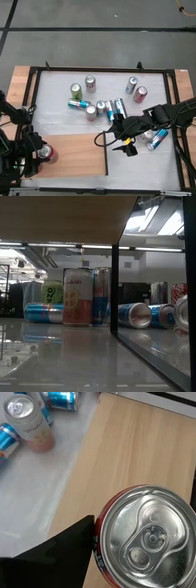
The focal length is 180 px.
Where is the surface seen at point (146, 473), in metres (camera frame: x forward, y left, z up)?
(0.279, -0.080, 0.028)

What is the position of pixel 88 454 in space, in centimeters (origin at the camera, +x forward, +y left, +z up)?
(29.2, 1.4, 5.8)

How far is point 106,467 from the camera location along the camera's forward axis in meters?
0.284

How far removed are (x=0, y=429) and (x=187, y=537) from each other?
455mm

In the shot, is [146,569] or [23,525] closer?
[146,569]

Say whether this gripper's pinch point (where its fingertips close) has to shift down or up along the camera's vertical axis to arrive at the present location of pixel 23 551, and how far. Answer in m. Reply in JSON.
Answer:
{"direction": "down", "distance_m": 0.110}

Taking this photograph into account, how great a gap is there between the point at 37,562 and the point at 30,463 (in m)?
0.437

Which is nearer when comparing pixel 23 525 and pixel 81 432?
pixel 23 525

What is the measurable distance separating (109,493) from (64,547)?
0.206 meters

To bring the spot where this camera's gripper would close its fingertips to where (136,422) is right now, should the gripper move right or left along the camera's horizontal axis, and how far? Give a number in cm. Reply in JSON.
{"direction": "right", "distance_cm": 4.2}

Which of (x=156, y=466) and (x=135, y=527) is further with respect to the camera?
(x=156, y=466)

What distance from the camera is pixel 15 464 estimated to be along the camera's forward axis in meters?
0.456

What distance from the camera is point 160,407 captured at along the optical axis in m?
0.310

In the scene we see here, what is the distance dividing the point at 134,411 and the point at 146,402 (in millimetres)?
29

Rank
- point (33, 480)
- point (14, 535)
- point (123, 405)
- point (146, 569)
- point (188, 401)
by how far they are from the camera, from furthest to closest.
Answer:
point (33, 480)
point (14, 535)
point (123, 405)
point (188, 401)
point (146, 569)

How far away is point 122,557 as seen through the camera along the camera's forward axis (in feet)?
0.268

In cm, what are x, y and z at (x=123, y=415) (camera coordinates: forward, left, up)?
(31.2, -4.6, 13.3)

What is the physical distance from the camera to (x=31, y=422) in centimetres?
35.7

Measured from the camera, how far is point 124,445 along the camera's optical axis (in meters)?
0.295

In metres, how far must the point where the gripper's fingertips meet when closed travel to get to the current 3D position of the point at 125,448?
0.208

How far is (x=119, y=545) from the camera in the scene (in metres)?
0.083

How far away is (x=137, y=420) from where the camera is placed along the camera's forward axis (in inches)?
12.15

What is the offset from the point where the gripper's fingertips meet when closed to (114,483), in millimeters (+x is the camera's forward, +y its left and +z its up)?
(170, 0, 30)

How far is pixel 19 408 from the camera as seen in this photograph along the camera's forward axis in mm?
350

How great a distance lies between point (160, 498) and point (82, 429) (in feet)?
1.421

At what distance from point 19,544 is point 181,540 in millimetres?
392

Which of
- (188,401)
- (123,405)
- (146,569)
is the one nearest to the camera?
(146,569)
